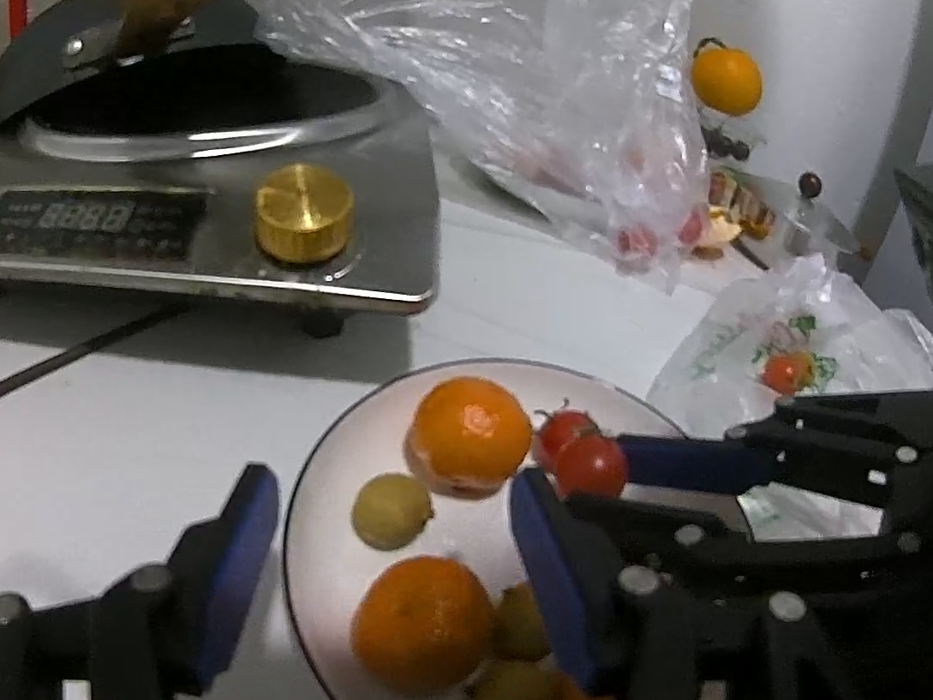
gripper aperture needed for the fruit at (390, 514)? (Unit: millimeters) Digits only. 25
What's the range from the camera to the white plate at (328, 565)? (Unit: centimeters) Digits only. 15.7
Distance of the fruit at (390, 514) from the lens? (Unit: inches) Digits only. 6.5
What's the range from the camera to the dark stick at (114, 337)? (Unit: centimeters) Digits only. 25.2
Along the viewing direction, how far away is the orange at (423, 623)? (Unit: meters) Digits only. 0.125
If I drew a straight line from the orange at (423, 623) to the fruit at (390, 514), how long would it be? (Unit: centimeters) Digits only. 4.5
